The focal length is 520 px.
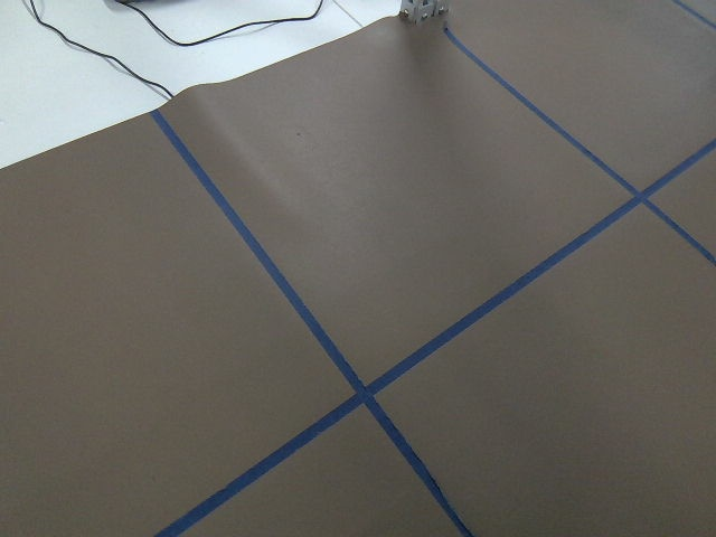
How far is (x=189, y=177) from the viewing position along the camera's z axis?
0.545m

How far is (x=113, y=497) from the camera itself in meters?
0.388

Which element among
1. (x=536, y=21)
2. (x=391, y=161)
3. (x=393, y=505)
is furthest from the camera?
(x=536, y=21)

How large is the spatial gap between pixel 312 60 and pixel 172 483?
507 millimetres

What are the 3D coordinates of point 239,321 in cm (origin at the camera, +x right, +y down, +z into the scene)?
(-10.7, 4.5, 46.9)

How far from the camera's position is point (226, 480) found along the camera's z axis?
40.2 cm

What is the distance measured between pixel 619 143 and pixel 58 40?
810 mm

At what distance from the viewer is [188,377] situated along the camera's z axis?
439mm

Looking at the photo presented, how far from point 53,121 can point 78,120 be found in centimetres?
3.3

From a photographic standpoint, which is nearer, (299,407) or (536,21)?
(299,407)

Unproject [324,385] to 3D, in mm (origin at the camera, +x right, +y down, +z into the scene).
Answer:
(-29, 98, 447)

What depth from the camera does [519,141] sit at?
2.040 ft

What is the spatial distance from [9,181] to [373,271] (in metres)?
0.375

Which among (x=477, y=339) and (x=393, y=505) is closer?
(x=393, y=505)

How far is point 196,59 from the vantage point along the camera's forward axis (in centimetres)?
79.4

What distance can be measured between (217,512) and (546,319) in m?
0.336

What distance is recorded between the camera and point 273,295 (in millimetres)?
485

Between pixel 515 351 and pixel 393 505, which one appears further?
pixel 515 351

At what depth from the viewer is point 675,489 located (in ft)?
1.417

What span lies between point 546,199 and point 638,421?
9.72 inches

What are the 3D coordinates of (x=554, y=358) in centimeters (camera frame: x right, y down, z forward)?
(18.1, 8.1, 48.2)

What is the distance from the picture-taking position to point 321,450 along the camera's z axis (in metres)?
0.420

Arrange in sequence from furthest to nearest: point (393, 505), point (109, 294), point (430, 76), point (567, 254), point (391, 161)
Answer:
point (430, 76)
point (391, 161)
point (567, 254)
point (109, 294)
point (393, 505)
